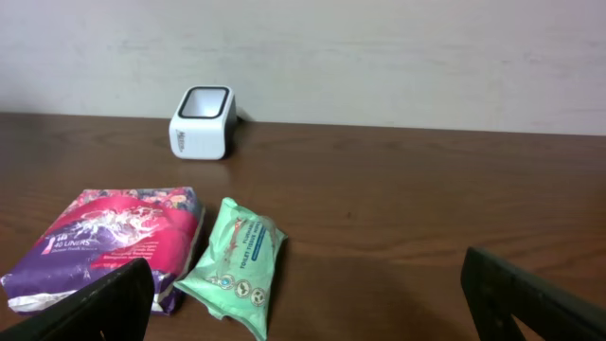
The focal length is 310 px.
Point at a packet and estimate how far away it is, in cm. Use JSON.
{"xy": [228, 280], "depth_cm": 24.3}
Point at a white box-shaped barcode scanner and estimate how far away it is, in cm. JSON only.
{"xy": [204, 118], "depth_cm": 46.4}
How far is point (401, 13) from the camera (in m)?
0.482
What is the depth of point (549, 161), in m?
0.465
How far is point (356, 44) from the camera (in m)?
0.514
